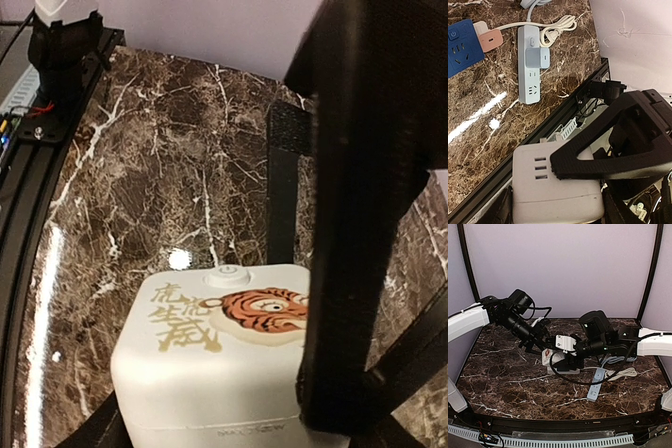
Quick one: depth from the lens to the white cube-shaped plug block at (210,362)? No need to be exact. Depth: 6 cm.
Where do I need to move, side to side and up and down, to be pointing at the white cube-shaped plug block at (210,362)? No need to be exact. 1 cm to the left and 4 cm up to line up with the white cube-shaped plug block at (210,362).
